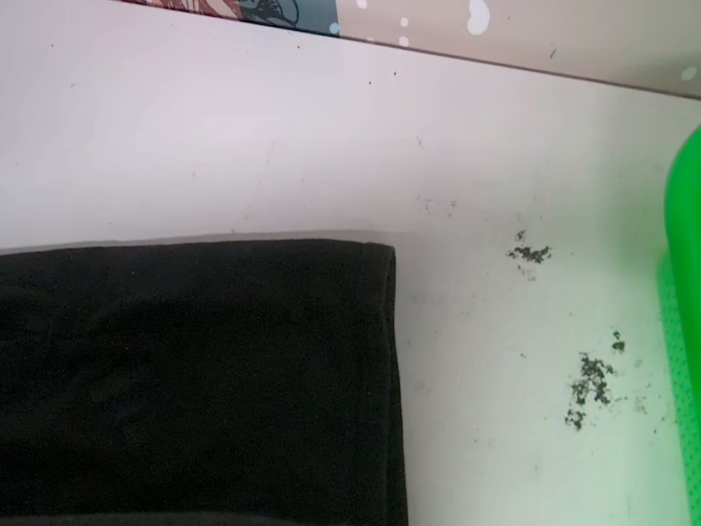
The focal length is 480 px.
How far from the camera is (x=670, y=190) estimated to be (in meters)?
0.237

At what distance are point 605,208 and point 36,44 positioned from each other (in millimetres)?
476

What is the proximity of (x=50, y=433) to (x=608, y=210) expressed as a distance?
1.294 ft

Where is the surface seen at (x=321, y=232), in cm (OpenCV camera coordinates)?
(-1.9, -1.9, 35.5)

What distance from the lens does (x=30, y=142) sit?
0.413 meters

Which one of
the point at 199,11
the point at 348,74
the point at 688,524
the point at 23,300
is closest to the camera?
the point at 688,524

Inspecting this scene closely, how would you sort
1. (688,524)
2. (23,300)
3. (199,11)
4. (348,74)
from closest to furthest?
(688,524) < (23,300) < (348,74) < (199,11)

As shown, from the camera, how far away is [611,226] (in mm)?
326

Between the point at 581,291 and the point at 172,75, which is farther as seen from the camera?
the point at 172,75

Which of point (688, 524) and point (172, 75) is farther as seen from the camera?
point (172, 75)

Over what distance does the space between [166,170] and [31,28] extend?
0.190 meters

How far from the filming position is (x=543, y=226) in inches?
13.12

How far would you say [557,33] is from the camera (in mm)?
364

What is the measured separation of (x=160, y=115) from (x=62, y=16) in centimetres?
13.7

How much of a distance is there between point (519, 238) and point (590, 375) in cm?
9.9

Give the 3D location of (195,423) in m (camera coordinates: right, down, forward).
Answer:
(-0.097, 0.096, 0.307)

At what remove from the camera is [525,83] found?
1.227 feet

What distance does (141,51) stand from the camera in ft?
1.410

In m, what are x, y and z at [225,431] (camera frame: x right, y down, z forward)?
(-0.078, 0.100, 0.303)

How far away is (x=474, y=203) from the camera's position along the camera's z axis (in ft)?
1.135

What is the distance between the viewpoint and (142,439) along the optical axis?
30.6 cm

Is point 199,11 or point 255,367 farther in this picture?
point 199,11

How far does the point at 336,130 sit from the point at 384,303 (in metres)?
0.139
